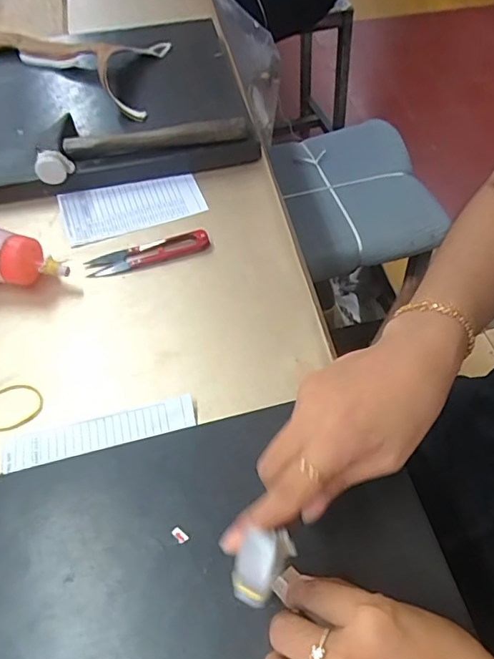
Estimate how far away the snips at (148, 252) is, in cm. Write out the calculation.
Opposite edges: (86, 272), (209, 239)
Physical span: about 12.5 cm
Span in the image = sqrt((209 - 86)^2 + (272 - 239)^2) = 127 px
Focal length: about 500 px
Depth = focal length * physical span / span in the image = 500 * 12.5 / 127 = 49.2 cm
